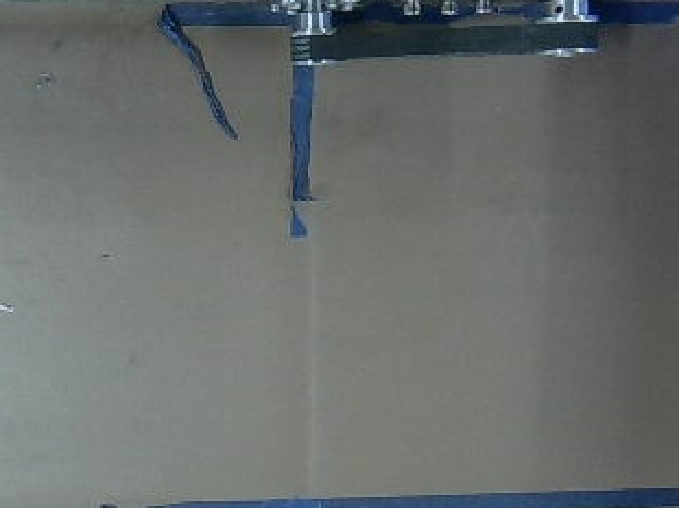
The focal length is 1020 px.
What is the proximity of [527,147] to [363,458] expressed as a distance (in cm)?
17.3

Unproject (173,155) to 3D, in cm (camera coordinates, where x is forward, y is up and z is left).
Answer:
(48.0, 4.6, 7.8)

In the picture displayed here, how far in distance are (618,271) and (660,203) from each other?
0.038 m

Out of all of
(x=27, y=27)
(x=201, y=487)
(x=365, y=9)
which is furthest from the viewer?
(x=201, y=487)

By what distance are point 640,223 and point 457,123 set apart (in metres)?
0.104

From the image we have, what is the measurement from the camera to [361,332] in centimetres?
49.9

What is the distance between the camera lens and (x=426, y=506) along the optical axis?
51.5 centimetres

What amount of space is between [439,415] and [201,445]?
0.395 feet

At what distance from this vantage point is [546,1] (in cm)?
41.4

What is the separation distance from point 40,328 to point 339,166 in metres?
0.163

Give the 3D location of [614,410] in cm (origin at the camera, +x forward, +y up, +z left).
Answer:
(51.8, -8.0, -14.0)

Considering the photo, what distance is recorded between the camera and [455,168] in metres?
0.493

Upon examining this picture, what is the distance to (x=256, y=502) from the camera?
0.506 m

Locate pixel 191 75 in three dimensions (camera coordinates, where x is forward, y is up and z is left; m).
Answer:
(0.476, 0.083, 0.069)

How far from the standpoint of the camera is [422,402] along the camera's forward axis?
0.507 meters

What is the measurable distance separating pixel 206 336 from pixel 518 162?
173mm

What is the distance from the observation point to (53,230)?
478mm

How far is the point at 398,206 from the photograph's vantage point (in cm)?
49.3

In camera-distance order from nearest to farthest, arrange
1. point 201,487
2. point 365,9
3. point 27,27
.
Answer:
point 365,9 < point 27,27 < point 201,487

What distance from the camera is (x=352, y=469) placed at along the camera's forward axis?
0.509 m

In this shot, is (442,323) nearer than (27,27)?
No

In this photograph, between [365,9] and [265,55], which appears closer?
[365,9]
